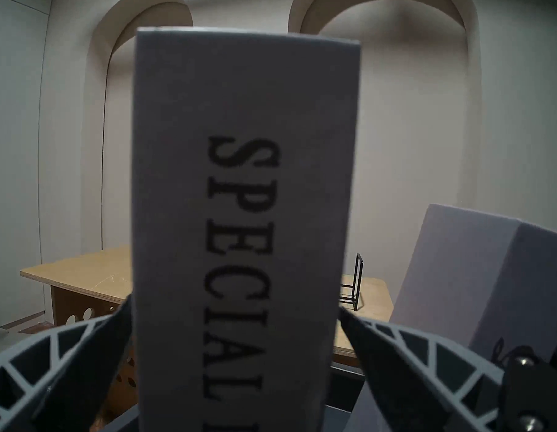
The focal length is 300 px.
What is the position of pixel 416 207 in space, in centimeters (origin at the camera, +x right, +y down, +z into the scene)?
(63.0, -4.1, 138.3)

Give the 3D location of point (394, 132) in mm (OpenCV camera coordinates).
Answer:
(533, -383, 1394)

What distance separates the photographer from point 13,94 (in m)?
1.526

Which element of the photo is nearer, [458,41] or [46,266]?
[46,266]

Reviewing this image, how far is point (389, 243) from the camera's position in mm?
1424

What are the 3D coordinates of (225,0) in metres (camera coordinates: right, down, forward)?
(-0.241, -1.061, 1.371)

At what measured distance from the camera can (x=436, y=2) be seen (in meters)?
1.291

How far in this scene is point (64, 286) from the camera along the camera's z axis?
0.805m

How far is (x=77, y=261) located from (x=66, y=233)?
0.942m

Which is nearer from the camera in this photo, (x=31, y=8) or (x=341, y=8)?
(x=341, y=8)

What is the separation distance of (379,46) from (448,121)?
47.0 centimetres

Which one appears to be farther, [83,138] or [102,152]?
[102,152]

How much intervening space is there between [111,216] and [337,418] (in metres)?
1.975

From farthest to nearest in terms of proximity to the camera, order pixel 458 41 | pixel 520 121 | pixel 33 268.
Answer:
pixel 458 41, pixel 520 121, pixel 33 268

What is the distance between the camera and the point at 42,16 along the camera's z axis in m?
1.614

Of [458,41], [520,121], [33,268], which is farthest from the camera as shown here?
[458,41]

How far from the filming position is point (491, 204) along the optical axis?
1.132m

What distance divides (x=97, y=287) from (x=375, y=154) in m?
1.266

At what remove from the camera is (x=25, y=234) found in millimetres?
1713

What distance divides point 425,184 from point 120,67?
6.308ft

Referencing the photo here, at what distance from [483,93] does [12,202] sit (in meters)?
2.578

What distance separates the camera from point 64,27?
1645mm

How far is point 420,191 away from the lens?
1376mm
